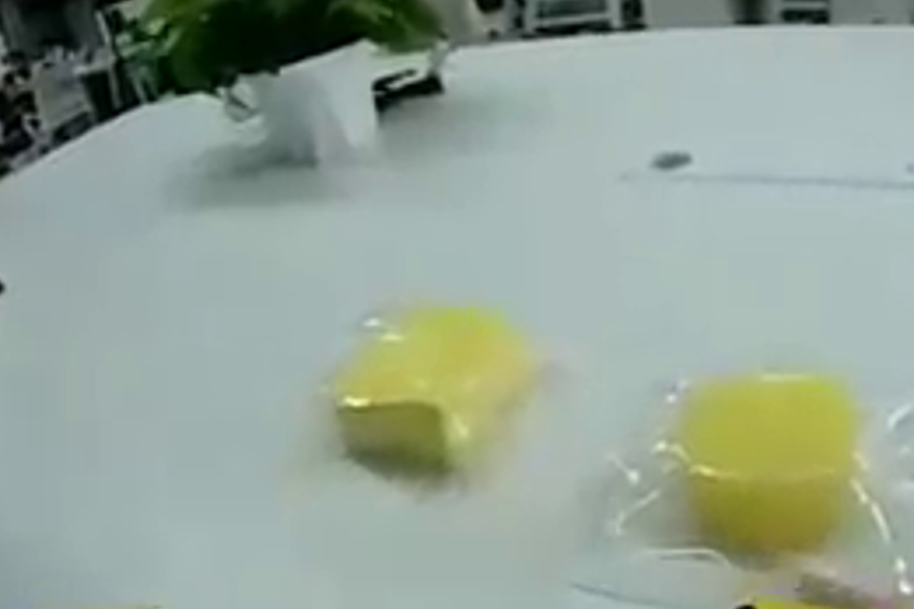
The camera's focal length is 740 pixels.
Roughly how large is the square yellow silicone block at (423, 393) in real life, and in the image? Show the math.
Actual span ≈ 10.1 cm
Opposite edges: (371, 460), (488, 311)
Apparent span = √((488 − 371)² + (460 − 311)²) = 189 px
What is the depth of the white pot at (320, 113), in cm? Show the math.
Actual span ≈ 13.9 cm
Opposite edges: (265, 127), (373, 96)
Apparent span = √((373 − 265)² + (127 − 96)²) = 112 px
Distance from the camera = focal length × actual span / apparent span = 740 × 13.9 / 112 = 91.8 cm
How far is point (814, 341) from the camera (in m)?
0.373
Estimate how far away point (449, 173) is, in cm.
74.8
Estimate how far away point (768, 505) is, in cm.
25.7
